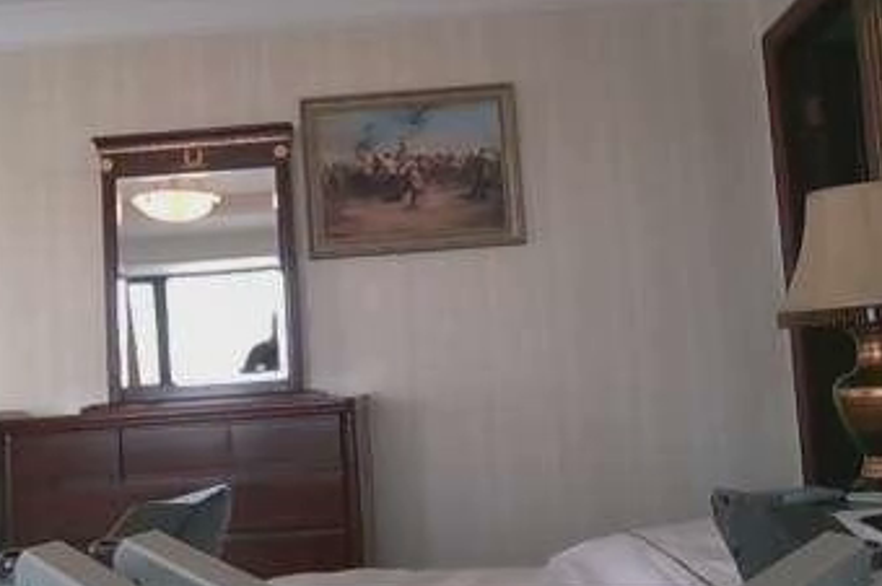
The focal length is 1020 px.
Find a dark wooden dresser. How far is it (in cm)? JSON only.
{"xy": [291, 449], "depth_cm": 310.9}
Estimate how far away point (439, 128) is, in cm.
363.8
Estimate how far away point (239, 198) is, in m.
3.604
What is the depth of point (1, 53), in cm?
369.5
